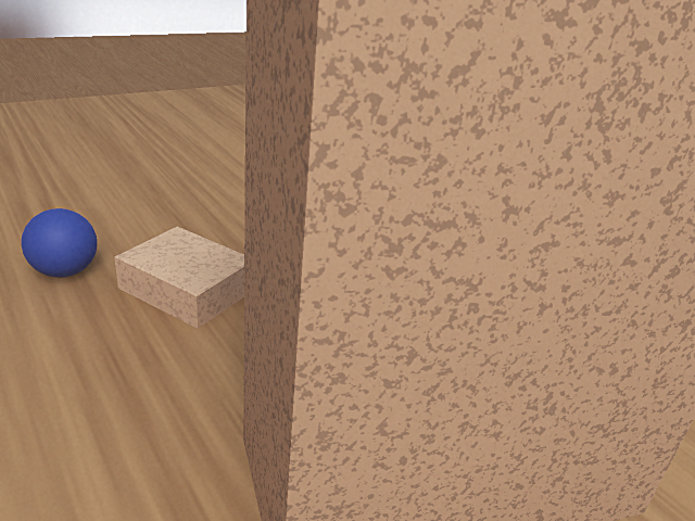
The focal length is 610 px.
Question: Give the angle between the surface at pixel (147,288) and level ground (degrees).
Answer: Roughly 90°.

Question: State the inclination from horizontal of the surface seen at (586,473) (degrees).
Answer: Roughly 90°.

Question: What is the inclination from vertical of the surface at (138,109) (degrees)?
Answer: Roughly 90°.

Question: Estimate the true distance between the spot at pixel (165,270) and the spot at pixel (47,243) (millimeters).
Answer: Roughly 66 millimetres.

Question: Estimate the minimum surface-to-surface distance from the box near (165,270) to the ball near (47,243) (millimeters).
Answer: Roughly 18 millimetres.

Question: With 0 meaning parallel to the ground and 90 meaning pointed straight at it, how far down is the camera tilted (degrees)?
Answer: Roughly 31°.

